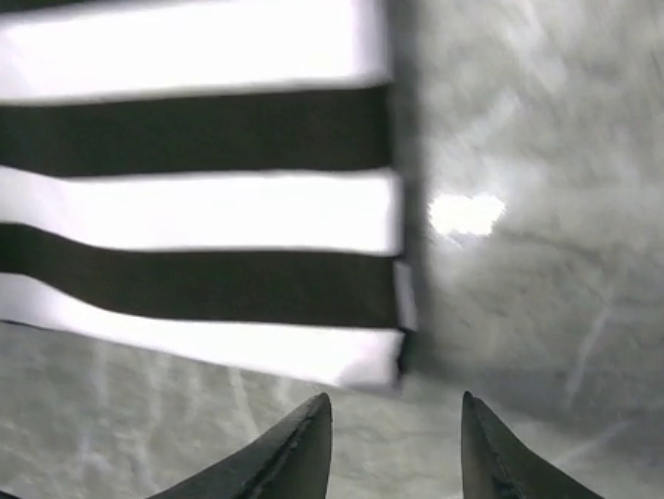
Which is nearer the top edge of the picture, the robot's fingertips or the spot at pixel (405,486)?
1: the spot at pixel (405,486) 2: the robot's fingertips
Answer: 2
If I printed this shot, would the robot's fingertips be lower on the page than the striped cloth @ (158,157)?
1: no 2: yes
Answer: 2
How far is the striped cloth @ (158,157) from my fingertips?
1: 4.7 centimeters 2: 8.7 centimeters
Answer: 2
